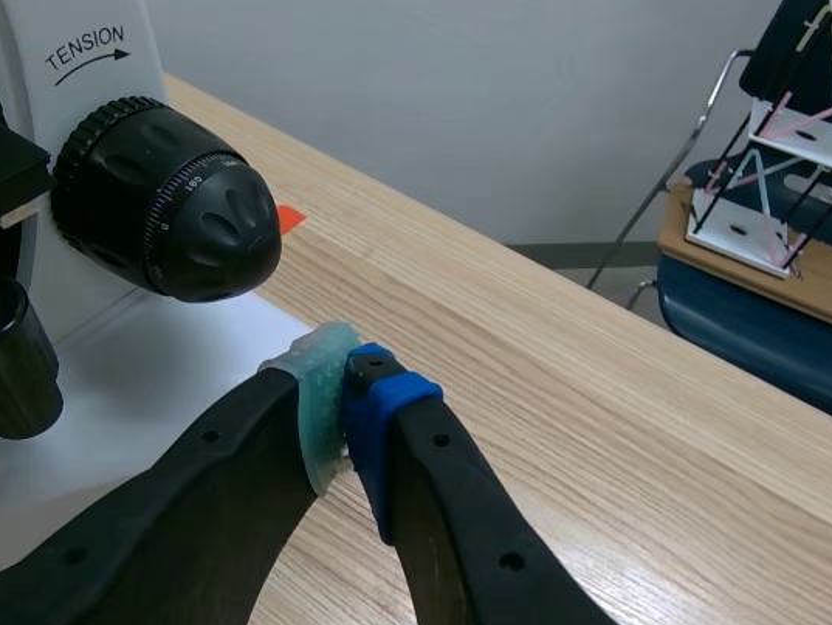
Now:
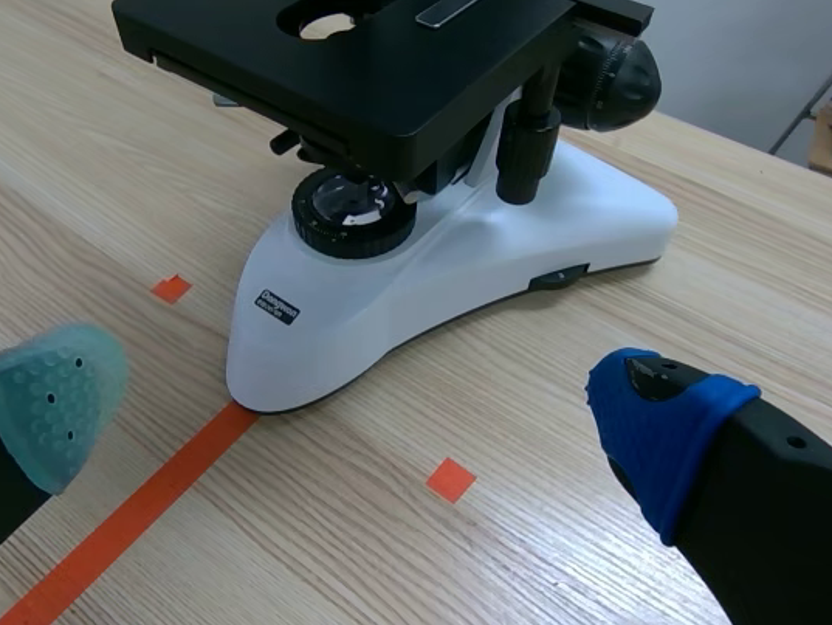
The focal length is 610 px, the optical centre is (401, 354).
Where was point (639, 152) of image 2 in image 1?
[393, 268]
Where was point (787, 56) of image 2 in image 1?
[646, 125]
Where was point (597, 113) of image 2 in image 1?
[165, 282]
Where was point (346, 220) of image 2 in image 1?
out of view
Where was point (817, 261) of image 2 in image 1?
[597, 441]
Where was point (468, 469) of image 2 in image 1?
out of view
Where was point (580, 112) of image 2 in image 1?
[137, 277]
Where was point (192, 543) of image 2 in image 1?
out of view
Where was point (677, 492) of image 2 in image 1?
on the gripper
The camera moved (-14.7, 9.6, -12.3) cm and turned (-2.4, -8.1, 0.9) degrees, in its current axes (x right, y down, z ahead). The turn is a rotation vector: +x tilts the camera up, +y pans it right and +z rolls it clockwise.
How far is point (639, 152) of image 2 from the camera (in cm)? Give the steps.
In image 1: (393, 268)
Lens distortion: small
Without the rotation = (393, 268) rotated by (2.4, 8.1, -0.9) degrees = (478, 240)
Shift in x = 478 − 639 = -161 px
Pixels from centre = 478 − 401 = 77 px
Depth = (focal length × move right − pixels from centre × move ahead) ÷ shift = (610 × (-14.7) − 77 × (-12.3)) ÷ (-161) = (-8967 − (-947.1)) ÷ (-161) = -8019.9 ÷ (-161) = 49.8 cm
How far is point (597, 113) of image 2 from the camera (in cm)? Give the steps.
In image 1: (165, 282)
Lens distortion: small
Without the rotation = (165, 282) rotated by (2.4, 8.1, -0.9) degrees = (257, 263)
Shift in x = 257 − 597 = -340 px
Pixels from centre = 257 − 401 = -144 px
Depth = (focal length × move right − pixels from centre × move ahead) ÷ shift = (610 × (-14.7) − (-144) × (-12.3)) ÷ (-340) = (-8967 − 1771.2) ÷ (-340) = -10738.2 ÷ (-340) = 31.6 cm
